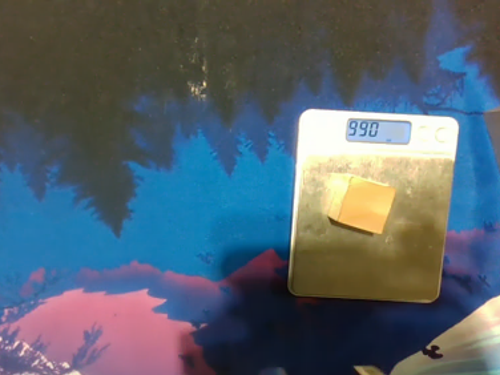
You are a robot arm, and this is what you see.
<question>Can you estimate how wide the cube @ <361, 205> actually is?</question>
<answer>3cm.</answer>
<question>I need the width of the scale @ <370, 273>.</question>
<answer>10cm.</answer>
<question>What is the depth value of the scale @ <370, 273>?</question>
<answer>42cm.</answer>
